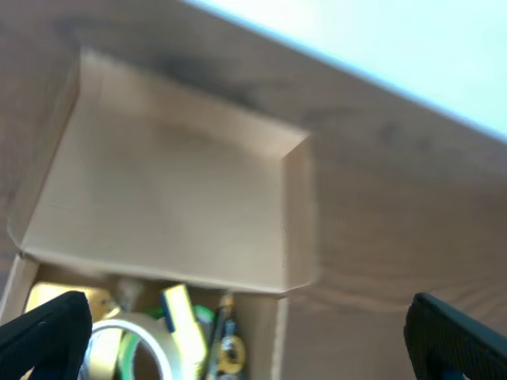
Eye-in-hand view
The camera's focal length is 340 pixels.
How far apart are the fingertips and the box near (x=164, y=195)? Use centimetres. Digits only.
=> 18
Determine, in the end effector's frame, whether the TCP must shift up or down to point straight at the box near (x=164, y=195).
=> down
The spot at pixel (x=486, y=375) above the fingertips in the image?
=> no
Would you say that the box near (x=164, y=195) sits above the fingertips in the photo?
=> yes
